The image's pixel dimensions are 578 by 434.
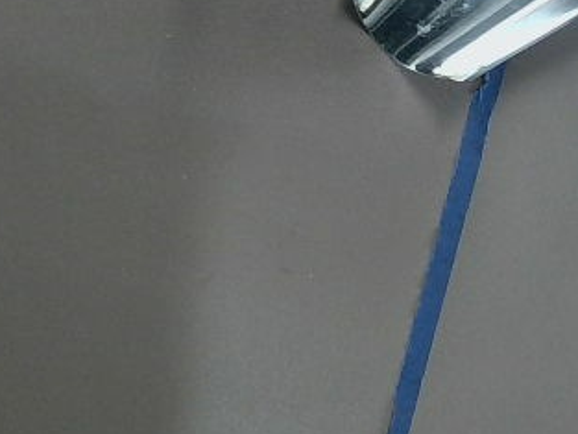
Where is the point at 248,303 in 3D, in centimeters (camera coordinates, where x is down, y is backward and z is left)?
(3.6, -36.5, 1.7)

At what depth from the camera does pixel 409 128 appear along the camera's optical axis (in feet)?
1.168

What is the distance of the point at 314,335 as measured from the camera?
0.367m

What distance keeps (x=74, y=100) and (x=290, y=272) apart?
0.379ft

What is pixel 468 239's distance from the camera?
14.26 inches

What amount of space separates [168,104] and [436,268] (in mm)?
132

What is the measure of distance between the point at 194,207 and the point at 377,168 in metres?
0.079

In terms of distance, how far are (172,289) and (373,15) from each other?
142 millimetres

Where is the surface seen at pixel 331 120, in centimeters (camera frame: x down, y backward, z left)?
(-4.0, -35.5, -1.8)

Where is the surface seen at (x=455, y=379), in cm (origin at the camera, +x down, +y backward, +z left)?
(6.9, -37.0, -7.1)

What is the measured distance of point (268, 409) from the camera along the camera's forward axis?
0.371 meters

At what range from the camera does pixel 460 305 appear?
0.366 metres

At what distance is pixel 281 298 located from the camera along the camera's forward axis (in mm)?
365

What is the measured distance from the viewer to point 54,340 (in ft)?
1.204

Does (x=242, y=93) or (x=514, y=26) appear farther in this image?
(x=242, y=93)

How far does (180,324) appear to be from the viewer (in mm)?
366

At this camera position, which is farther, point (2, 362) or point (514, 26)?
point (2, 362)

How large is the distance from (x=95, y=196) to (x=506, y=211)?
17.3 centimetres

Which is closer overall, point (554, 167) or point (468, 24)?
point (468, 24)

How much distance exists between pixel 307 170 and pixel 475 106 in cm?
7.6

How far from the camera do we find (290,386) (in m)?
0.370
